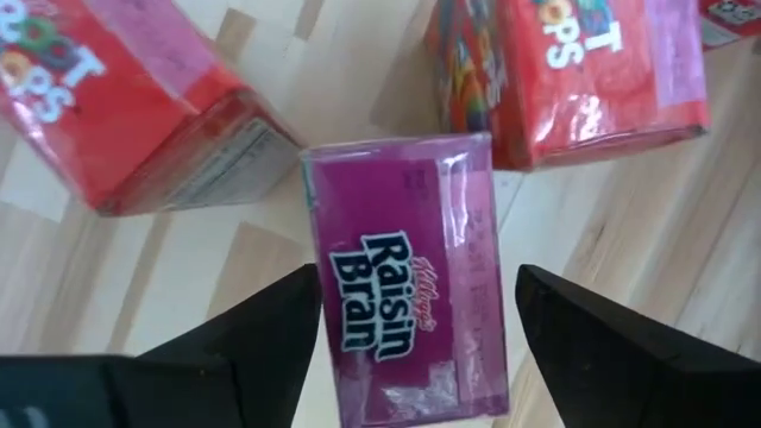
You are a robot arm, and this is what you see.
Question: what's the in-plane offset to the red box at x=159, y=137 from the tool tip's line
I need it in centimetres. Leave out the unit. Count left and down as positive.
Answer: (+5.8, -4.3)

Question: How far is the fingertip position from the Raisin Bran box at x=400, y=192, in centimetres? Leave out the unit.
Answer: 3.4

Question: If I'm looking through this camera, how far away is the red box at x=159, y=137, in centimetres? Leave out the unit.
Answer: 8.2

